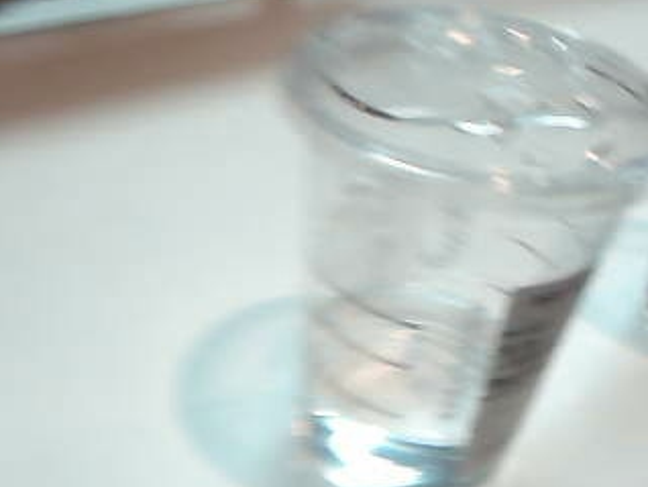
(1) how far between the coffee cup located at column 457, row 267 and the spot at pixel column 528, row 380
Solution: 4.9 cm
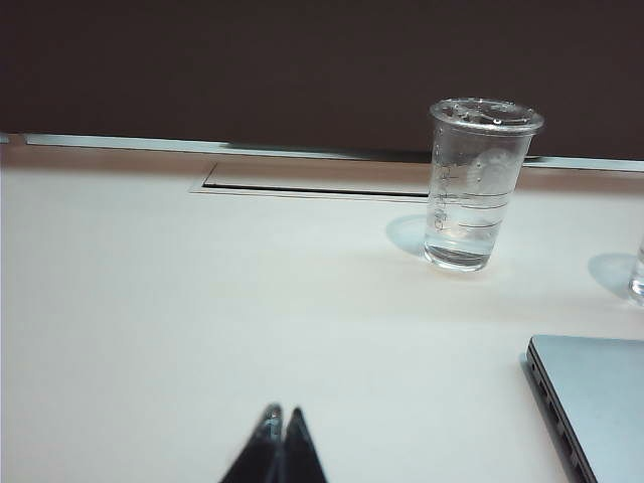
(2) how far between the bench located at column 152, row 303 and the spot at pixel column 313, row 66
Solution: 40.3 cm
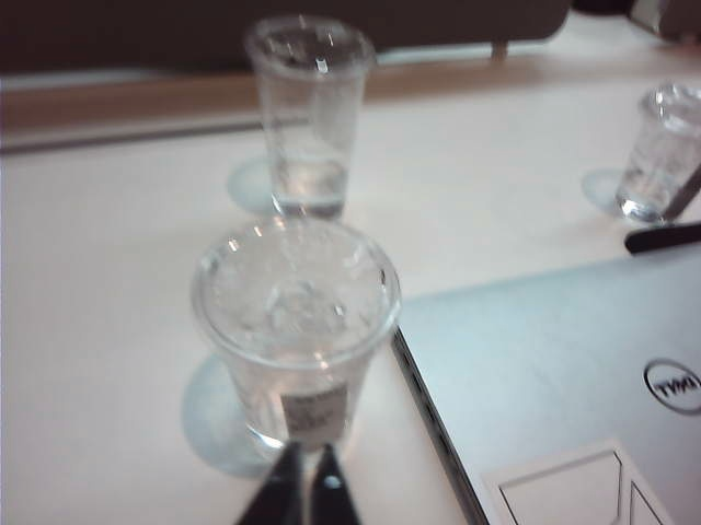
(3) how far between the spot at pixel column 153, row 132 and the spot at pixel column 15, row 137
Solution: 13.1 cm
